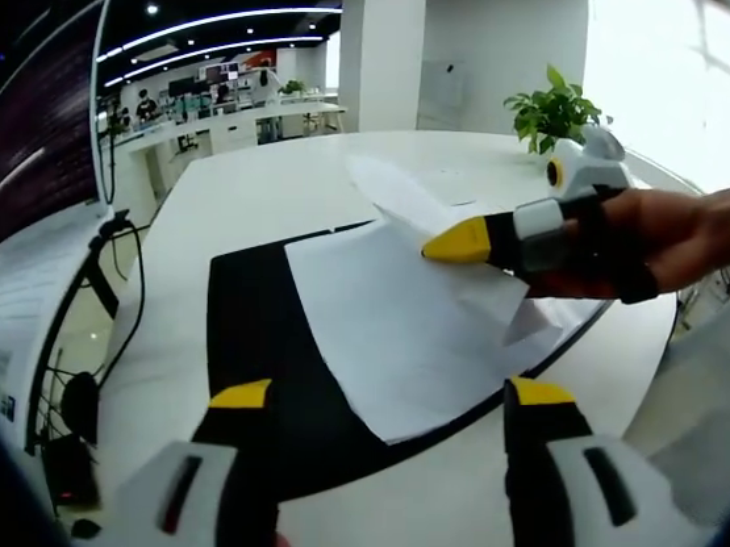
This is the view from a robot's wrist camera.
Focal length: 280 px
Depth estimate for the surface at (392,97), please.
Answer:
about 2.540m
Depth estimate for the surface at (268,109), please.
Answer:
about 2.319m
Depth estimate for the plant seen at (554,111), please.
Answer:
about 0.646m
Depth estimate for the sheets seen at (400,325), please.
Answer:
about 0.264m
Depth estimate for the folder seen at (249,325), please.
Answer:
about 0.267m
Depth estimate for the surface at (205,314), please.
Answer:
about 0.276m
